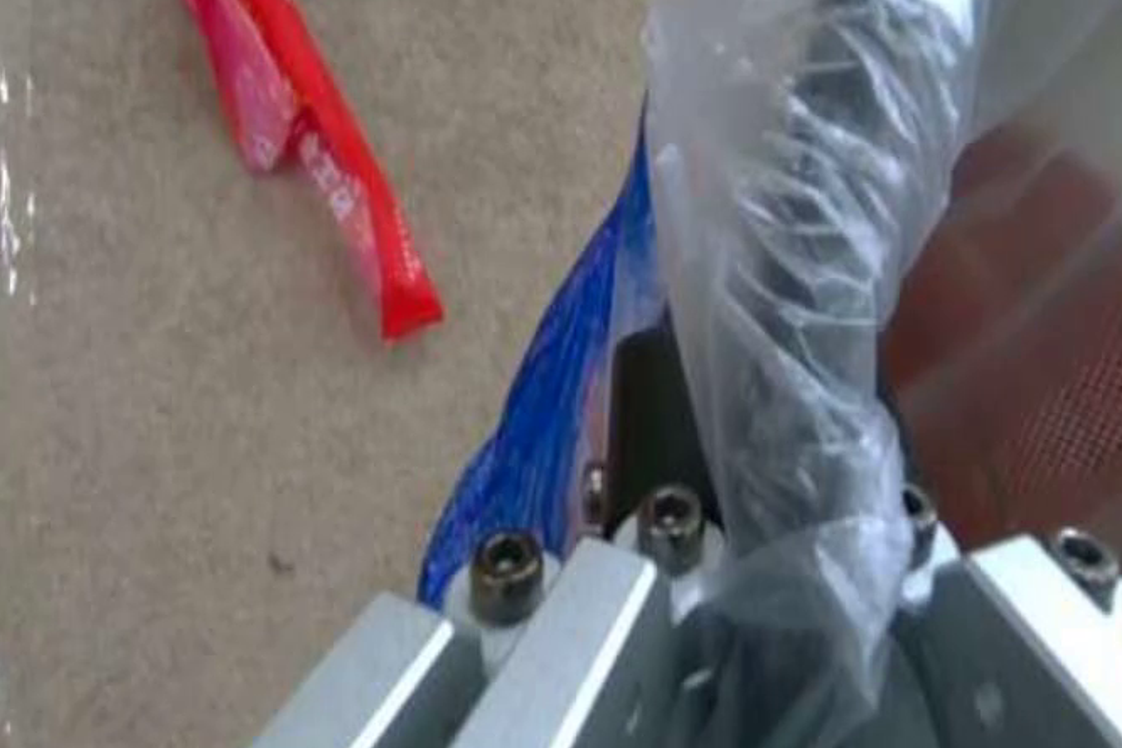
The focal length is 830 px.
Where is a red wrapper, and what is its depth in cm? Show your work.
Pixel: (283, 105)
Edge pixels: (237, 140), (337, 87)
Apparent size = √((337 - 237)² + (140 - 87)²) = 113 px
Real size ≈ 6.1 cm
Distance from the camera = focal length · real size / apparent size = 830 · 6.1 / 113 = 44.8 cm
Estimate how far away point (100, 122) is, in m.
0.434
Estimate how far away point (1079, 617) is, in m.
0.075
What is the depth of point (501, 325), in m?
0.489
